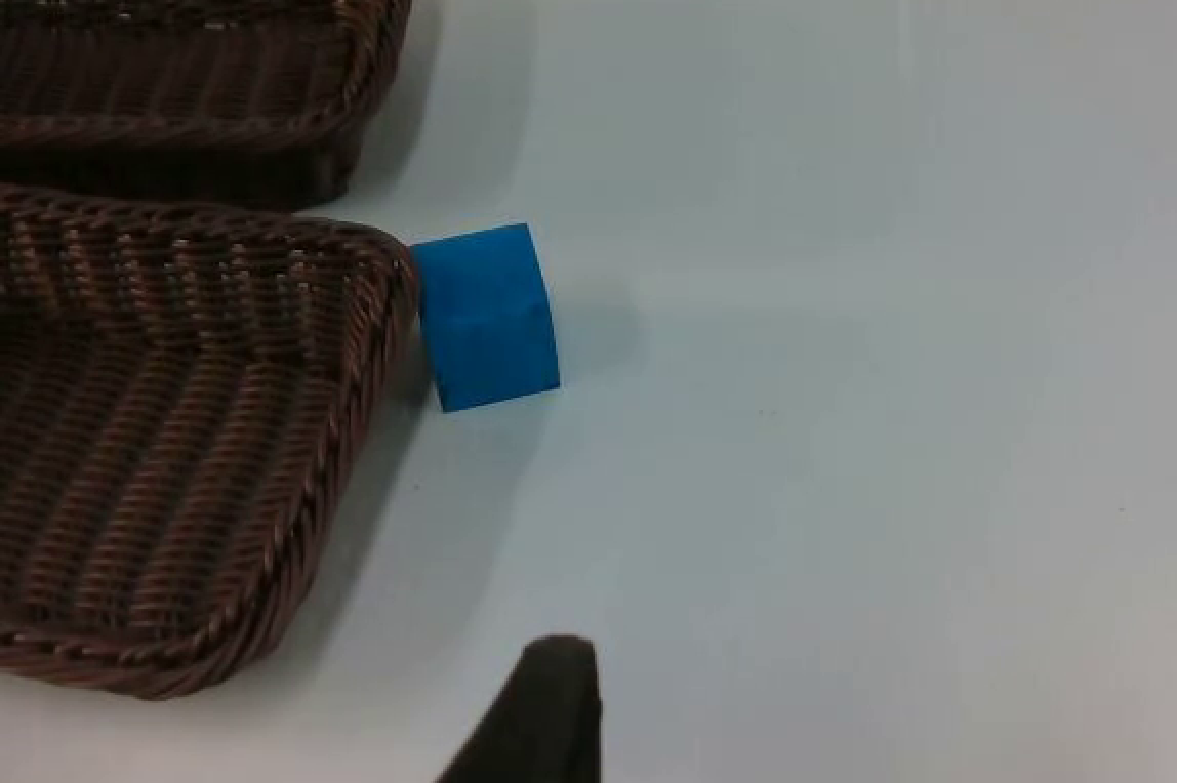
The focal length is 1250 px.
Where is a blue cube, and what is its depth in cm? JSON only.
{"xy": [484, 312], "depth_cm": 47.0}
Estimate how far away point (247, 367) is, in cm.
50.2
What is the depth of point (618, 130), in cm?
61.3
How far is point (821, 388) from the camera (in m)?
0.502
